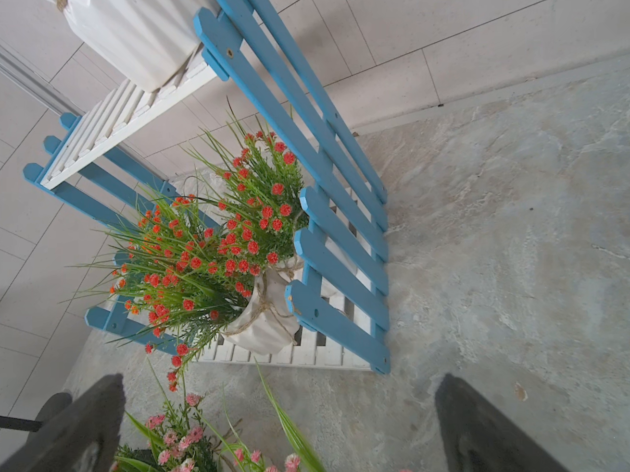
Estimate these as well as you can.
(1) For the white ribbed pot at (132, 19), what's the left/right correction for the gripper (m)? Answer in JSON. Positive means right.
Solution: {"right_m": -0.094}
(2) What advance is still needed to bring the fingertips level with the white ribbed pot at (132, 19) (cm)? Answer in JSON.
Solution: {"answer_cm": 16.3}
